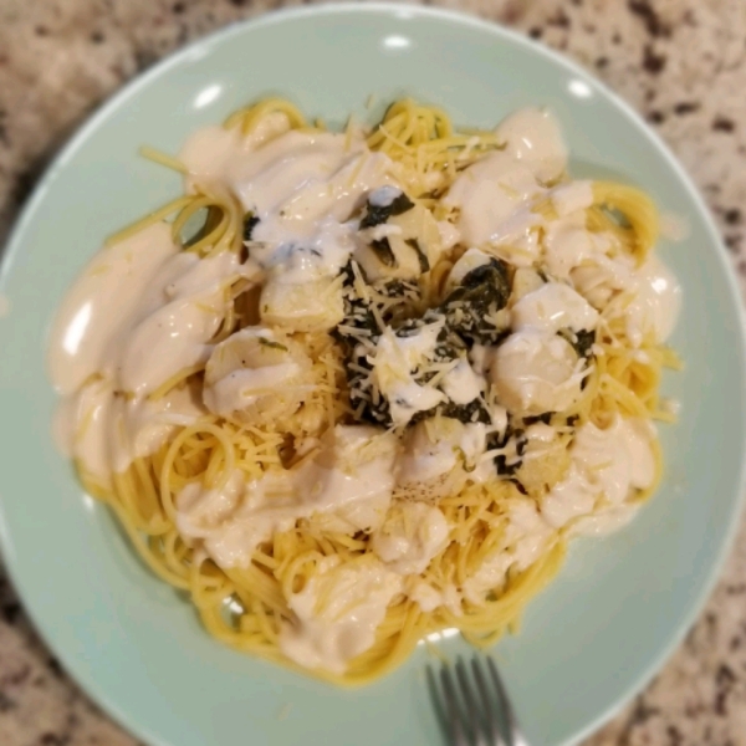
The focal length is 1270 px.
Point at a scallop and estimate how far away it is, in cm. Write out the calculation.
Location: (256, 377)
Endpoints: (204, 388), (311, 364)
Size in pixels = sqrt((311 - 204)^2 + (388 - 364)^2) = 110 px
Actual size ≈ 3.6 cm
Distance from the camera = focal length * actual size / size in pixels = 1270 * 3.6 / 110 = 41.6 cm
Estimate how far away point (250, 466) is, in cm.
43.8
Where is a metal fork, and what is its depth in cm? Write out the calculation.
Location: (474, 705)
Endpoints: (443, 665), (509, 745)
Size in pixels = sqrt((509 - 443)^2 + (745 - 665)^2) = 104 px
Actual size ≈ 3.7 cm
Distance from the camera = focal length * actual size / size in pixels = 1270 * 3.7 / 104 = 45.2 cm
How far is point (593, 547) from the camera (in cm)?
47.0
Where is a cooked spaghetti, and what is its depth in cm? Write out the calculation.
Location: (369, 378)
Endpoints: (76, 463), (673, 284)
Size in pixels = sqrt((673 - 76)^2 + (463 - 284)^2) = 623 px
Actual size ≈ 21.6 cm
Distance from the camera = focal length * actual size / size in pixels = 1270 * 21.6 / 623 = 44.0 cm
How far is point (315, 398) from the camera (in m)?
0.43
